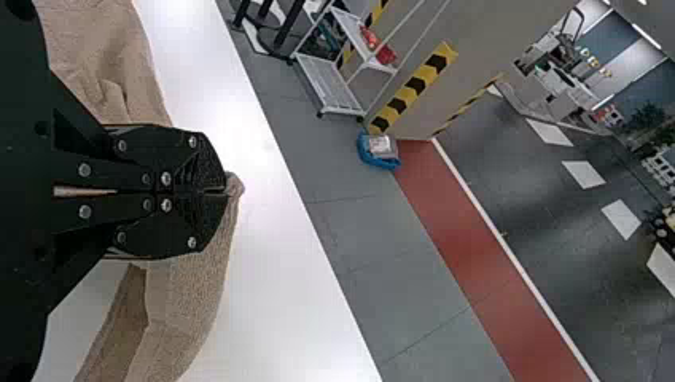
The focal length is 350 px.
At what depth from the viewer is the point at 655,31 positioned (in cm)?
839.2

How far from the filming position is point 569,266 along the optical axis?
329.6 centimetres

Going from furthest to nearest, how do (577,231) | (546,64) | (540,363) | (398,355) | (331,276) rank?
(546,64), (577,231), (540,363), (398,355), (331,276)

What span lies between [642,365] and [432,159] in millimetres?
2534

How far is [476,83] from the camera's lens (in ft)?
8.364

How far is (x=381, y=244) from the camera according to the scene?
1928 mm

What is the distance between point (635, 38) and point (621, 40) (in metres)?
0.314

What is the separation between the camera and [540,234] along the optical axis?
3.338 metres

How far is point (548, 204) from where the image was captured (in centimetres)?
402.1

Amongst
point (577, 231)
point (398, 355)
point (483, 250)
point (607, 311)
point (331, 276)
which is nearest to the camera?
point (331, 276)

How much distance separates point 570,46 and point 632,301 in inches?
318.77

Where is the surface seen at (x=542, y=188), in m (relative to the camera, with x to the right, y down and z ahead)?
(2.460, -0.012, 4.240)

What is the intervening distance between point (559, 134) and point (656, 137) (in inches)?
228.44

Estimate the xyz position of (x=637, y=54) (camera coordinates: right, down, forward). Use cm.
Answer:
(824.2, -376.8, 958.6)

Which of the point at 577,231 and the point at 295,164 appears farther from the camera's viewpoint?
the point at 577,231

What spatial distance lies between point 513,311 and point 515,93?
527.5 cm

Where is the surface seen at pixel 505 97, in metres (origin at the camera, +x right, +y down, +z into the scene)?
(2.869, -1.619, 6.064)

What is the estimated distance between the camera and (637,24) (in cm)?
861.7

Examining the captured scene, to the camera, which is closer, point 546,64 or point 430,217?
point 430,217

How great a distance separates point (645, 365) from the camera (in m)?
2.986

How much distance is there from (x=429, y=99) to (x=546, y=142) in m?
4.481

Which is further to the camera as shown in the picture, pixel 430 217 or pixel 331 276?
pixel 430 217

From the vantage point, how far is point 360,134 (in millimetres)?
2357
